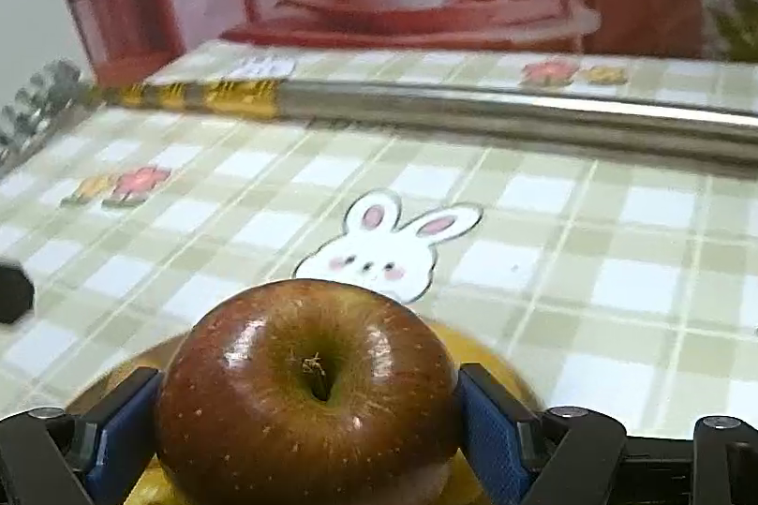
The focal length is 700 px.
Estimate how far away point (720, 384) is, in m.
0.224
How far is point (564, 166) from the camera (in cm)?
37.3
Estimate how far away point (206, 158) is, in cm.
49.0
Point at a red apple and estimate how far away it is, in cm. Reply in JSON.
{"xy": [306, 408], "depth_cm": 11.7}
